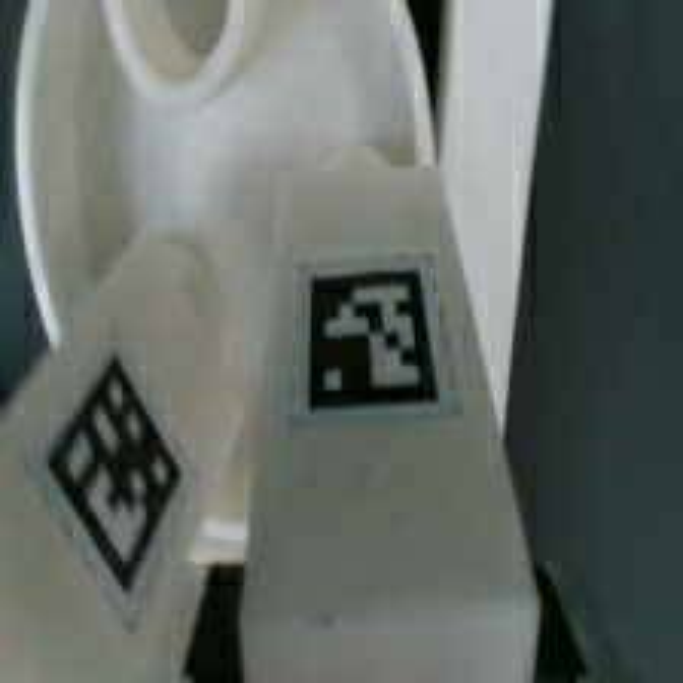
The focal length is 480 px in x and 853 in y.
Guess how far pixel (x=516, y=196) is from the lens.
11.1 centimetres.
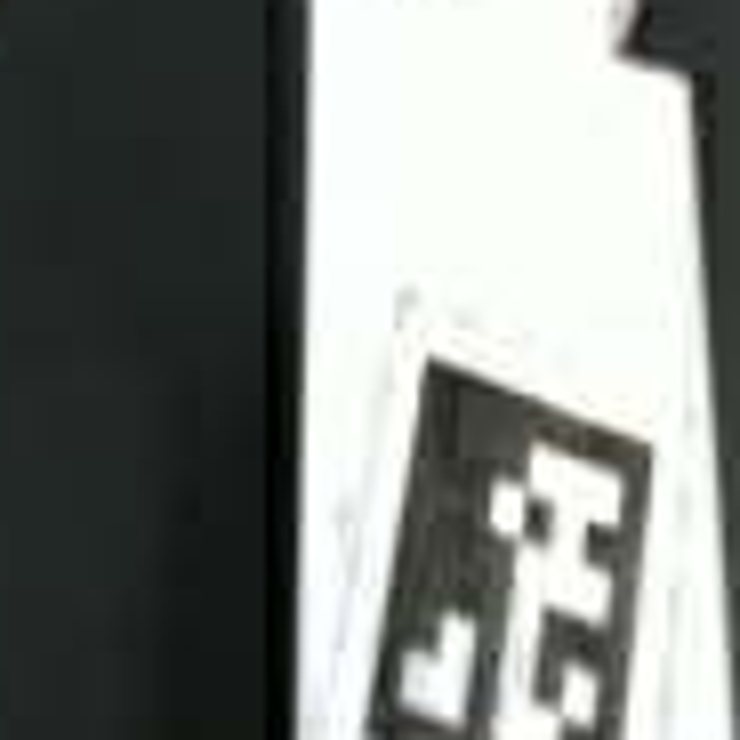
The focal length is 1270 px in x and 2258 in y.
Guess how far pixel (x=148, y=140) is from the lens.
15.5 centimetres.
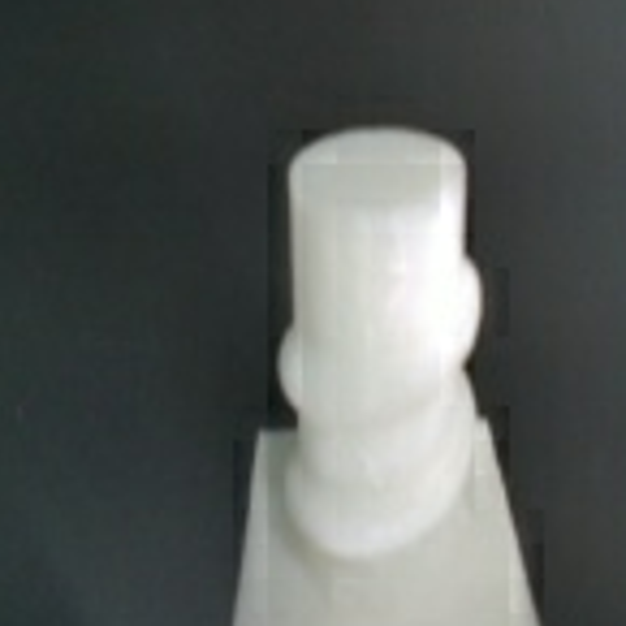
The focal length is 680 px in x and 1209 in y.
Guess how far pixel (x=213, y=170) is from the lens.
12.4 centimetres.
